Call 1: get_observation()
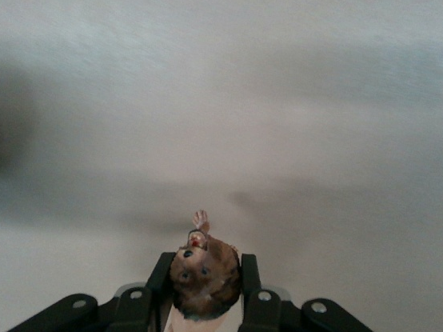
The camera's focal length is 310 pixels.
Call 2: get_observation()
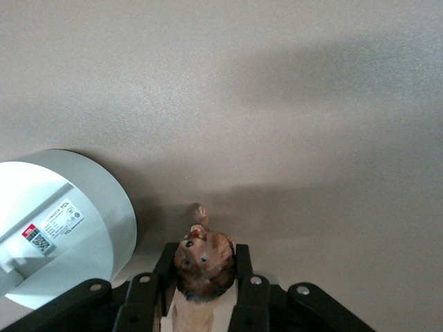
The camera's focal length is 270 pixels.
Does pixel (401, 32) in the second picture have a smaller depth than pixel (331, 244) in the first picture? Yes.
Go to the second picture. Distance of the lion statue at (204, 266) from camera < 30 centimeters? Yes.
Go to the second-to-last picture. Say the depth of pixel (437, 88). Approximately 19.2 centimeters.
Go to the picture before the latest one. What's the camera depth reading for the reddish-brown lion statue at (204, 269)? Approximately 12.5 centimeters.
